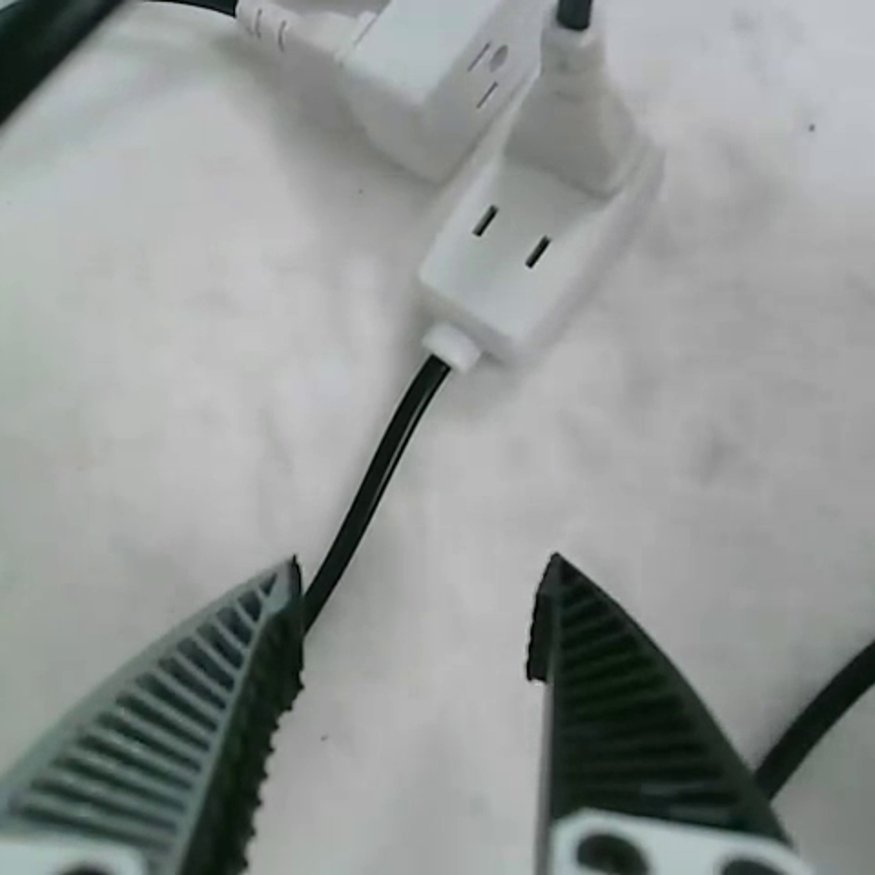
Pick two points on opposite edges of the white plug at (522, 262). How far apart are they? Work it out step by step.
Actual span ≈ 5.0 cm
Edges: (471, 363), (613, 86)
Span in pixels = √((613 - 471)² + (363 - 86)²) = 311 px
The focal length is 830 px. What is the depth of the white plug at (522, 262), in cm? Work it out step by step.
Depth = focal length × actual span / span in pixels = 830 × 5.0 / 311 = 13.3 cm
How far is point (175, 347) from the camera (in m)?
0.171
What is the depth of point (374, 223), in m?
0.165
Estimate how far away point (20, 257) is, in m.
0.183
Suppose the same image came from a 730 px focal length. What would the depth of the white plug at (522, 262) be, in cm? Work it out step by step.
Depth = focal length × actual span / span in pixels = 730 × 5.0 / 311 = 11.7 cm
